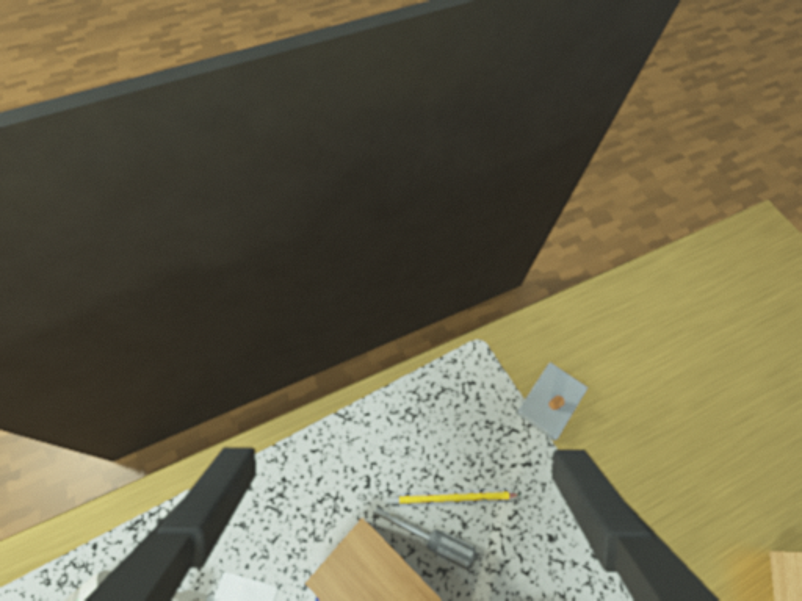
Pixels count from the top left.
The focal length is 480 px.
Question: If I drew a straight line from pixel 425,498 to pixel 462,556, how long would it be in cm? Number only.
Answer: 6.3

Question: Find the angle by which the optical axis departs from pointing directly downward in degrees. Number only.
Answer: 26

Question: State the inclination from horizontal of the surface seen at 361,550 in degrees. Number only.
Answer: 0

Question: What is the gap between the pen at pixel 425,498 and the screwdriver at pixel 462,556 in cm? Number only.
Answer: 0.8

